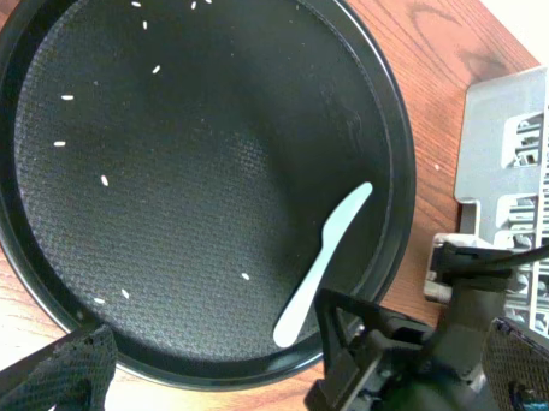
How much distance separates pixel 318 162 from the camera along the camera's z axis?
1.192ft

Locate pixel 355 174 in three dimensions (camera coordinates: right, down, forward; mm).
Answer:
(81, -30, 385)

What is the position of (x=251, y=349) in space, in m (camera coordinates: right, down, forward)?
(-0.019, 0.117, 0.319)

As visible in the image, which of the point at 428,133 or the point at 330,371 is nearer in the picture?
the point at 330,371

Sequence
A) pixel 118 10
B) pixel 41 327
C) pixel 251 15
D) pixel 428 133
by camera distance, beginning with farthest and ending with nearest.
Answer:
pixel 428 133 → pixel 251 15 → pixel 118 10 → pixel 41 327

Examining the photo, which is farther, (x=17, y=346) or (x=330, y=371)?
(x=17, y=346)

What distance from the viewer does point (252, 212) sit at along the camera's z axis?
32.8 centimetres

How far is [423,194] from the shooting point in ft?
1.446

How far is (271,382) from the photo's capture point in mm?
316

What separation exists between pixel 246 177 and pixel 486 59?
1.365ft

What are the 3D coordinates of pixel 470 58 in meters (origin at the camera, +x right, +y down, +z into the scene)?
(0.262, -0.198, 0.503)

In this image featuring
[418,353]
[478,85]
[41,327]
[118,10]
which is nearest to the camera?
[418,353]

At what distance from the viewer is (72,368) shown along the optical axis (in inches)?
3.18

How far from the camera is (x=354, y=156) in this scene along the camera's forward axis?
385 mm

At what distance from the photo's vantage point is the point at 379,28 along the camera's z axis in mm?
421

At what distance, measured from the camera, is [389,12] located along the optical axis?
0.431 meters

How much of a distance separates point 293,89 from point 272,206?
10.8 centimetres

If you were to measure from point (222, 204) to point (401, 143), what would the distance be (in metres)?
0.210

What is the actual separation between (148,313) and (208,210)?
86 millimetres

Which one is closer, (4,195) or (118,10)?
(4,195)

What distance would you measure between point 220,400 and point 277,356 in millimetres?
56

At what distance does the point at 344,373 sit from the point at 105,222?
18.3cm

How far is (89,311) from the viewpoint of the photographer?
264 millimetres
